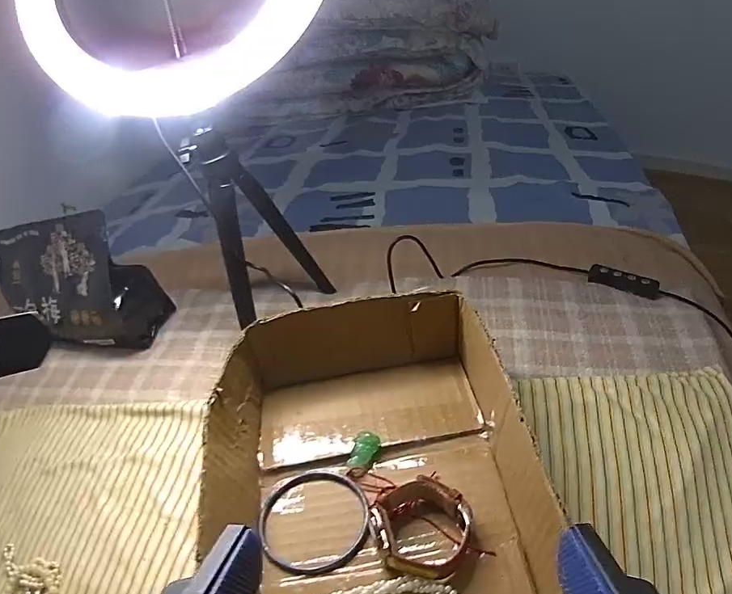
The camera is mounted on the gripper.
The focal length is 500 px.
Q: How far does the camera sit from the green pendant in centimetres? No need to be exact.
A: 31
